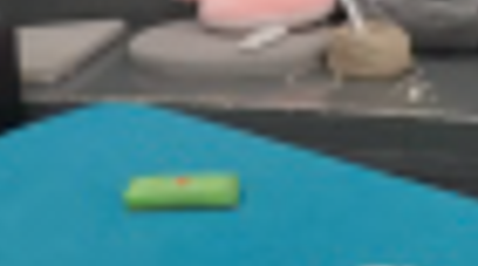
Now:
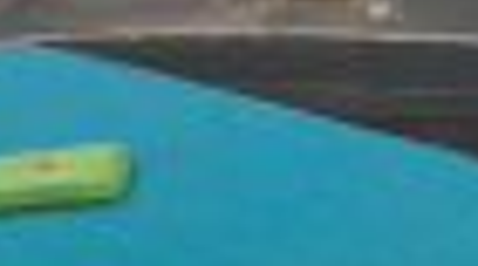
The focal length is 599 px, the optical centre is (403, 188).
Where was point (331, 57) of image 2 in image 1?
[376, 129]
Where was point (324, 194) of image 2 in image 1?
[363, 211]
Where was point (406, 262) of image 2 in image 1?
[408, 247]
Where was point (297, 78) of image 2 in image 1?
[350, 143]
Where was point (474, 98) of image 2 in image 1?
out of view
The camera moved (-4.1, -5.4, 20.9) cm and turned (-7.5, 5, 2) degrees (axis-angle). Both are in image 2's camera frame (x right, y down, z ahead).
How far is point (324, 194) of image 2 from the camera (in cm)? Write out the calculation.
Match in image 1: (363, 211)
Lens distortion: small
Without the rotation = (363, 211) rotated by (7.5, -5, -2) degrees = (309, 135)
Parallax in y = 135 − 194 = -59 px
Pixels from centre = 135 − 188 = -53 px
Depth = (focal length × move down − pixels from centre × move ahead) ÷ parallax = (599 × (-5.4) − (-53) × 20.9) ÷ (-59) = (-3234.6 − (-1107.7)) ÷ (-59) = -2126.9 ÷ (-59) = 36.0 cm
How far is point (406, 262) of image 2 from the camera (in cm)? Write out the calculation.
Match in image 1: (408, 247)
Lens distortion: small
Without the rotation = (408, 247) rotated by (7.5, -5, -2) degrees = (356, 169)
Parallax in y = 169 − 262 = -93 px
Pixels from centre = 169 − 188 = -19 px
Depth = (focal length × move down − pixels from centre × move ahead) ÷ parallax = (599 × (-5.4) − (-19) × 20.9) ÷ (-93) = (-3234.6 − (-397.1)) ÷ (-93) = -2837.5 ÷ (-93) = 30.5 cm
